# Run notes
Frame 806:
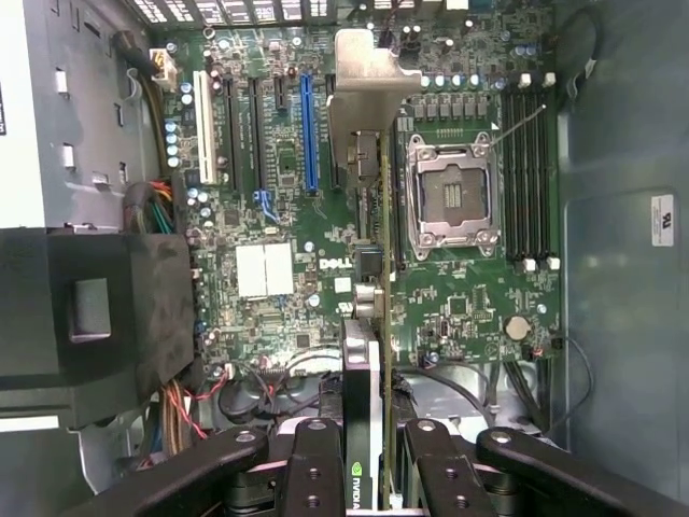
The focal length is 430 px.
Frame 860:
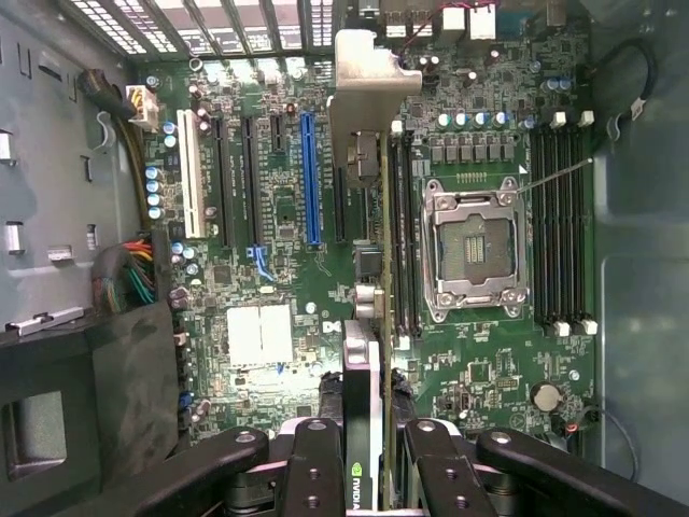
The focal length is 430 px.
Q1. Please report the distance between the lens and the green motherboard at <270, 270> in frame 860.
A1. approx. 30.4 cm

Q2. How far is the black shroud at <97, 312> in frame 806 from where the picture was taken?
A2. approx. 21.9 cm

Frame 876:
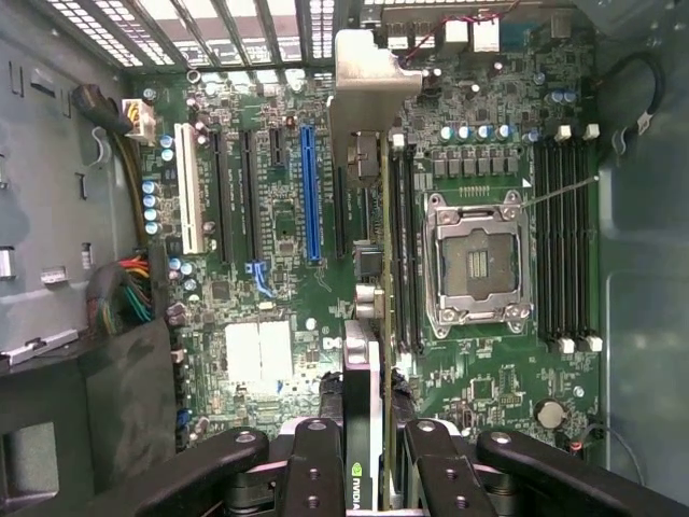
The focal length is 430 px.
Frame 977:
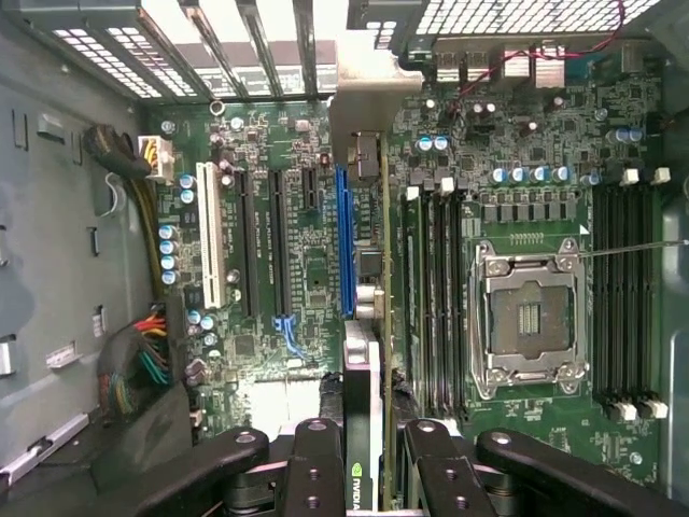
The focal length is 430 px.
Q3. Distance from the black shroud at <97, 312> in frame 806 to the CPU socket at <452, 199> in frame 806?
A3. approx. 26.6 cm

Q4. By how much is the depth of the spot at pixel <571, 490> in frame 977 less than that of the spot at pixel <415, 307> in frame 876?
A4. 21.9 cm

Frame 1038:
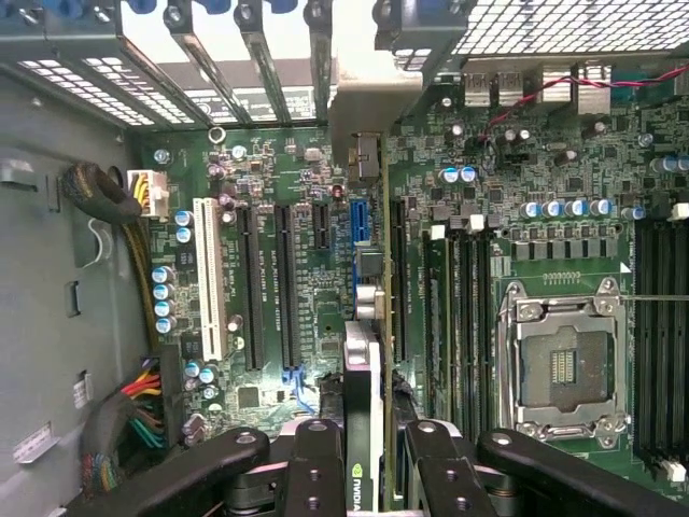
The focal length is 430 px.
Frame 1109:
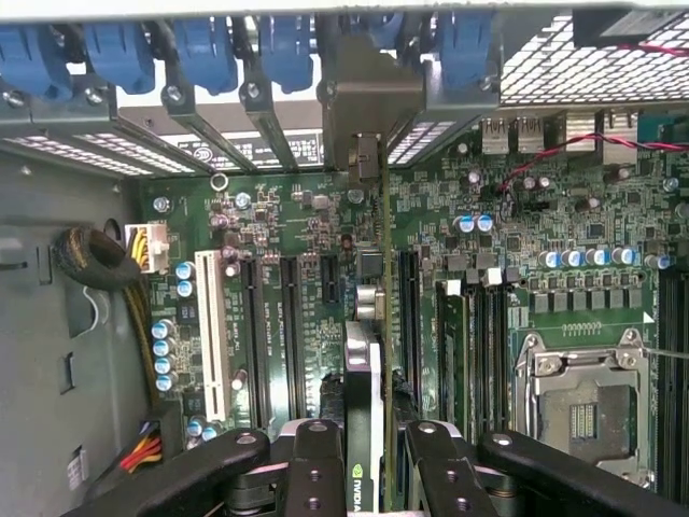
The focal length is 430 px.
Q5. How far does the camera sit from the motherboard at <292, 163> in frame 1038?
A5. approx. 23.2 cm

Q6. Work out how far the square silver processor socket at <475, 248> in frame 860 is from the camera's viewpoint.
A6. approx. 30.6 cm

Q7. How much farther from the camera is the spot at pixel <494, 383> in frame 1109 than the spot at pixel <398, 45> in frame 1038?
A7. 9.3 cm

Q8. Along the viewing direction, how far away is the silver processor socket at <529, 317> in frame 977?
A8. approx. 27.1 cm

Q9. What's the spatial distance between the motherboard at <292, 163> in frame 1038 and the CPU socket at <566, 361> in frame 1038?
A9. approx. 19.4 cm

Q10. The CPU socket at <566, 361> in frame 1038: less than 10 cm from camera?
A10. nope

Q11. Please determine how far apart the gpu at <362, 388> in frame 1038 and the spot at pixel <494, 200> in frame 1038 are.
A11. approx. 15.1 cm

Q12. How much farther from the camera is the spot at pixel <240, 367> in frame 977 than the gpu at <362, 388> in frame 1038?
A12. 13.6 cm

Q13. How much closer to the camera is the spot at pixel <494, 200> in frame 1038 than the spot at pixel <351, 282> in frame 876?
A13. 6.4 cm

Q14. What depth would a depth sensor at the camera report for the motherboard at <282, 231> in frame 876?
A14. approx. 29.6 cm

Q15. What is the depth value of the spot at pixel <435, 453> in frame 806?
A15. approx. 9.3 cm

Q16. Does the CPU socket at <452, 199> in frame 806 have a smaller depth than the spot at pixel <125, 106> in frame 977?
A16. nope

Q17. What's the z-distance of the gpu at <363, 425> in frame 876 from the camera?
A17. approx. 13.2 cm

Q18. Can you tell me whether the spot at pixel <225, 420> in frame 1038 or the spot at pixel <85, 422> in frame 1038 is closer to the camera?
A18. the spot at pixel <85, 422> in frame 1038

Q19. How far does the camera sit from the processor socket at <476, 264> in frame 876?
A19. approx. 30.1 cm

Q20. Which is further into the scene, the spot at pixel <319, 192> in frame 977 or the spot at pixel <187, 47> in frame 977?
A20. the spot at pixel <319, 192> in frame 977

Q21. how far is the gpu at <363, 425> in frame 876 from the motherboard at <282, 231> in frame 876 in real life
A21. approx. 18.7 cm

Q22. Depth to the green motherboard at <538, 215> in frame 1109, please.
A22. approx. 22.5 cm

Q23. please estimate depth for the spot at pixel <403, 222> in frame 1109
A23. approx. 22.3 cm

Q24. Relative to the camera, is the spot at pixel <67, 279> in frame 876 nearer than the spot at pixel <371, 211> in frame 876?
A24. yep

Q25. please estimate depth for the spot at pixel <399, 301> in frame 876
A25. approx. 30.1 cm

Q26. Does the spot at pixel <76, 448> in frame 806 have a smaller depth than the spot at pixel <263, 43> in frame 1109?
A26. nope

